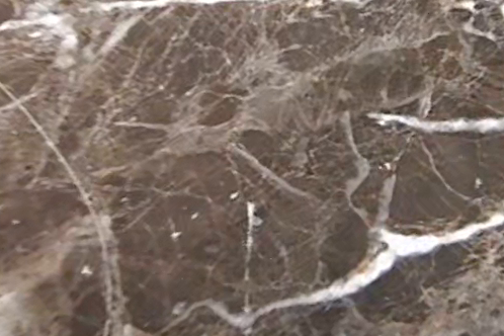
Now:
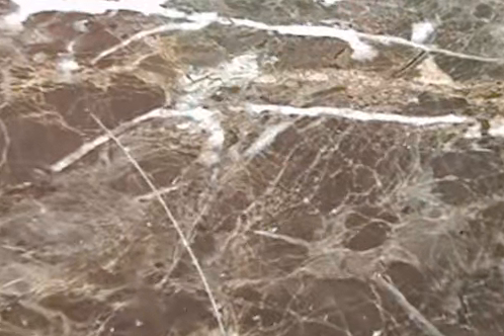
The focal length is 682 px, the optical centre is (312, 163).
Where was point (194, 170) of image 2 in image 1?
[51, 75]
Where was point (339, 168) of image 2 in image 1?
[190, 53]
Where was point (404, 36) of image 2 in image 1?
out of view
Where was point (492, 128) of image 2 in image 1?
out of view
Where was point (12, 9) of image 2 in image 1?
out of view
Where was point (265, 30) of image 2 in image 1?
out of view
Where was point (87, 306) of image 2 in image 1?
out of view
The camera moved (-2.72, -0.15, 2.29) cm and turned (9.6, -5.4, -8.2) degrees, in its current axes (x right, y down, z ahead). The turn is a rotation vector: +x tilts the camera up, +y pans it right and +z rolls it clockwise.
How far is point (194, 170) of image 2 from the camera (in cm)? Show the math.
Match in image 1: (51, 75)
Lens distortion: small, but non-square pixels can throw off triangulation
Depth by eye ≈ 22.5 cm
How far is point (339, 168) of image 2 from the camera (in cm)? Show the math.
Match in image 1: (190, 53)
Lens distortion: small, but non-square pixels can throw off triangulation
Depth by eye ≈ 23.2 cm
